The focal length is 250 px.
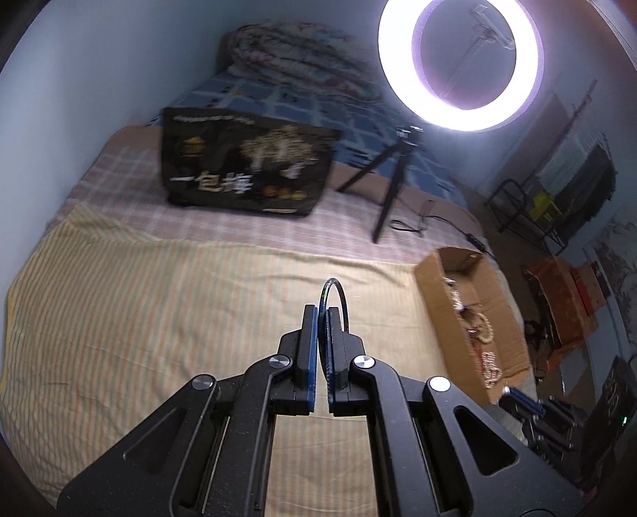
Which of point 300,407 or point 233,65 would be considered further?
point 233,65

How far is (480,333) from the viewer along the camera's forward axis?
0.36 meters

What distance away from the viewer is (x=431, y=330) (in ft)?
1.09

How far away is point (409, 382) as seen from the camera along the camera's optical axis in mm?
69

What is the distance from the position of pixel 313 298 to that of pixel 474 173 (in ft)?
7.13

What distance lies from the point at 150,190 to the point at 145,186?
1.6 cm

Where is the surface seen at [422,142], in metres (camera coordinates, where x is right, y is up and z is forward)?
(0.493, 0.518, 1.020)

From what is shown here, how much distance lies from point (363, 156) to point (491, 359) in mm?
584

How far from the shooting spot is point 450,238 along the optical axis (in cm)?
51.5

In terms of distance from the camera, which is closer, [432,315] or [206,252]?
[206,252]

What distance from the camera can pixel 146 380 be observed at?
17.0 centimetres

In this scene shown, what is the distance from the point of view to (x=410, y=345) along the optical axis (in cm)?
30.4

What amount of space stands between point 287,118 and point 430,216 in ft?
1.55

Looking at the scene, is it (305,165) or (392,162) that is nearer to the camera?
(305,165)

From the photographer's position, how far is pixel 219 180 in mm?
298

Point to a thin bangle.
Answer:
[337,296]

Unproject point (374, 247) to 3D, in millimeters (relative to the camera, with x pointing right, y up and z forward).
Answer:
(91, 6, 401)

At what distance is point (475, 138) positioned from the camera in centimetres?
153.0
